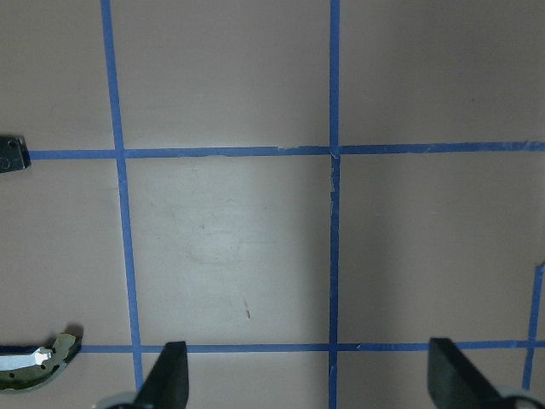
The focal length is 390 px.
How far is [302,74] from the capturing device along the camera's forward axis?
1.388ft

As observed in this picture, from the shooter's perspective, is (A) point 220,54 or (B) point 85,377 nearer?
(A) point 220,54

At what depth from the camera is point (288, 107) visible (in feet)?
1.410

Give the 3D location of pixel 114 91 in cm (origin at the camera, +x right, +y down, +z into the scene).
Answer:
(-17.4, -12.4, 42.8)

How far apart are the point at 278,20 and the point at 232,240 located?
24.4 centimetres

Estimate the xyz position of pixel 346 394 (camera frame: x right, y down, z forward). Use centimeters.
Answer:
(9.0, 23.6, 49.6)

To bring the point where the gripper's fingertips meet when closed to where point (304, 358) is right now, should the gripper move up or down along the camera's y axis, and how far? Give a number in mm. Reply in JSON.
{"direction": "down", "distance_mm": 130}

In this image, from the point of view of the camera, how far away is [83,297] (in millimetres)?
474

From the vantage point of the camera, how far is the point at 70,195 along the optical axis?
0.450 meters

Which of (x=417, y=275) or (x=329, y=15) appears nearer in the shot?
(x=329, y=15)

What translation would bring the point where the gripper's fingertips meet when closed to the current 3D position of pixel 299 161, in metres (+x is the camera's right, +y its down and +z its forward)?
(0.015, -0.107, 0.281)

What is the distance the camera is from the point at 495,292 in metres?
0.469

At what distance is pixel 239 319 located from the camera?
47.8cm

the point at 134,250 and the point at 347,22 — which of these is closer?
the point at 347,22

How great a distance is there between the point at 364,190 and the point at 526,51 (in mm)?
222

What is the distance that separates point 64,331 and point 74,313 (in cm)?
2.8

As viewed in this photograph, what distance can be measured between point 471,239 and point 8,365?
0.561m

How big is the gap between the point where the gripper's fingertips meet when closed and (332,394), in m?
0.386

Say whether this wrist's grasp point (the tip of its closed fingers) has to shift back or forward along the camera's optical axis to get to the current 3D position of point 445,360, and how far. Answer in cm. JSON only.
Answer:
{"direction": "back", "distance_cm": 3.1}

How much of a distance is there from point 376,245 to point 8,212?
42.8cm

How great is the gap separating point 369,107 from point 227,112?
0.154 m

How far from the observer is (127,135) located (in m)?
0.437

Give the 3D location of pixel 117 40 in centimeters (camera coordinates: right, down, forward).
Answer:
(-16.7, -17.5, 41.8)

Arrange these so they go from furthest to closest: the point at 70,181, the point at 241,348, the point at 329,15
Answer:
the point at 241,348
the point at 70,181
the point at 329,15

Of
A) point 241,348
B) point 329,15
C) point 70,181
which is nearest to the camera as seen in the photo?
point 329,15

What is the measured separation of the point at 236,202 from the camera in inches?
17.73

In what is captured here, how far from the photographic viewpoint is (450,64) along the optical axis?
42.0 centimetres
